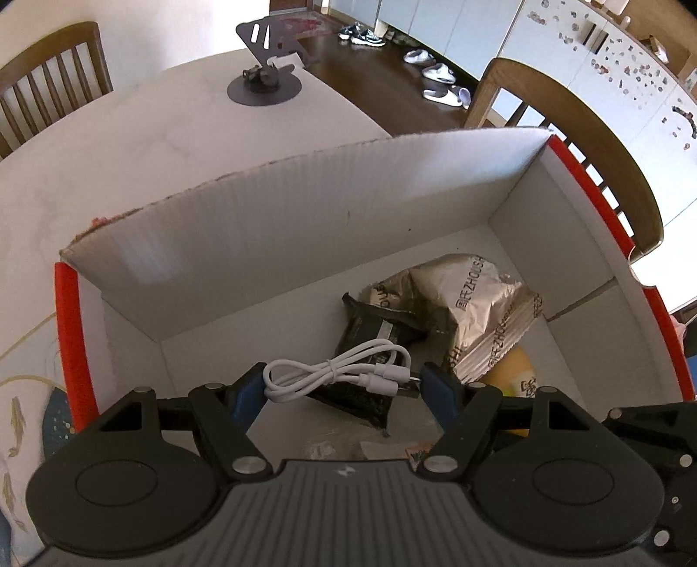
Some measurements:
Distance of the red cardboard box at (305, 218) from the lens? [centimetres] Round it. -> Roughly 15 centimetres.
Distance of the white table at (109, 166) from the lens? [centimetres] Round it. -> Roughly 24 centimetres.
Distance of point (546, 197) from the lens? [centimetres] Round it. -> Roughly 19 centimetres.
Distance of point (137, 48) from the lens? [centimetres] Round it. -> Roughly 62 centimetres.
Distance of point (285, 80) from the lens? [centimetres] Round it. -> Roughly 31 centimetres.
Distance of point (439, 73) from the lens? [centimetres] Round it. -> Roughly 163 centimetres.
